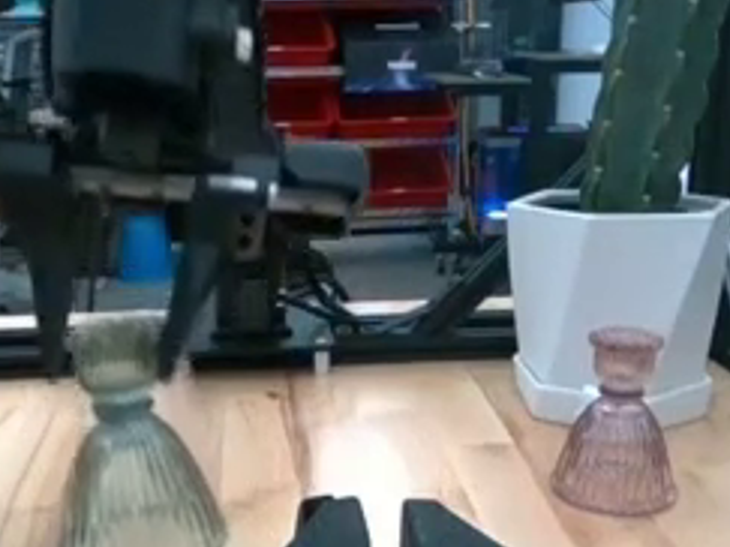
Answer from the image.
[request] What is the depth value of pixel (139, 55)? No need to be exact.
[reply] Approx. 33 cm.
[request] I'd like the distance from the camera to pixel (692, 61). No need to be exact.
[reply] Approx. 62 cm.
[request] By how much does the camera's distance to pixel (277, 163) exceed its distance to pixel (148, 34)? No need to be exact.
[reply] Approx. 6 cm.
